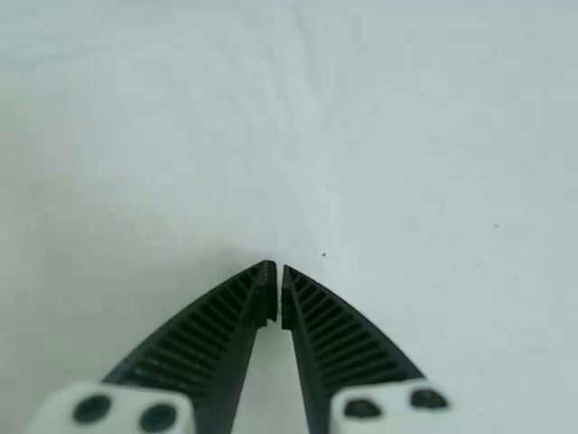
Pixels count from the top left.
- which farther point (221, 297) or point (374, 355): point (221, 297)
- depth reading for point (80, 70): 4.9 inches
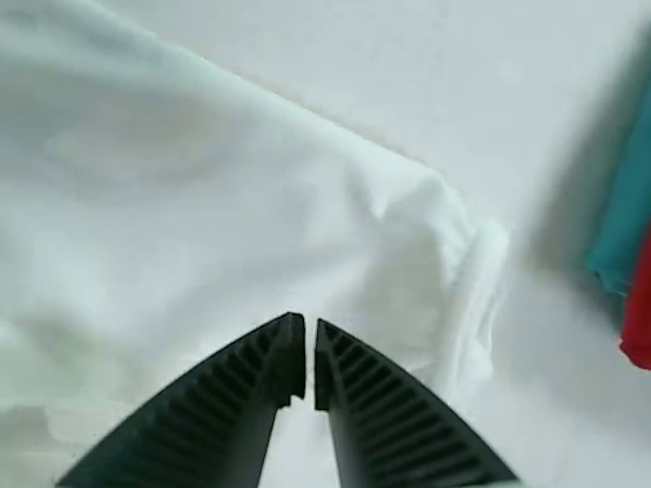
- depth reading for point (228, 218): 8.0 inches
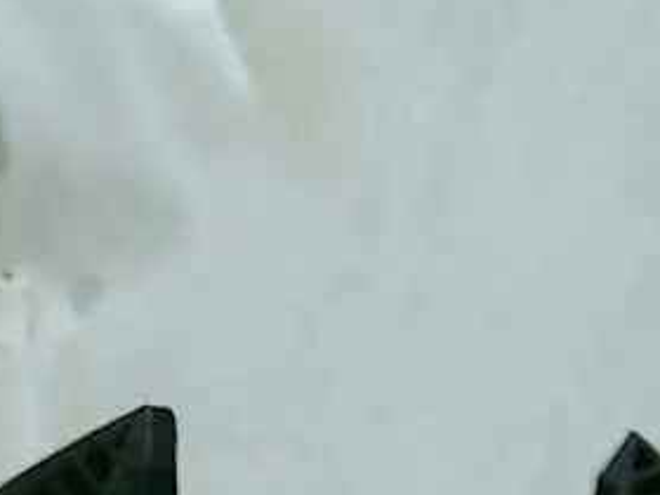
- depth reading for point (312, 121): 7.4 inches
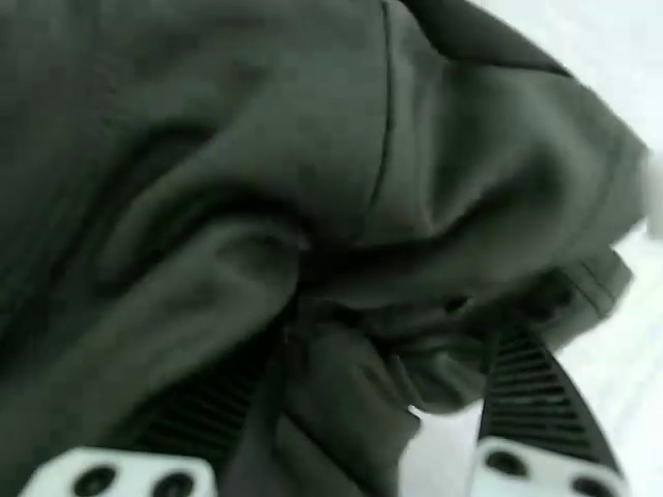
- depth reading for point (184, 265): 3.7 inches
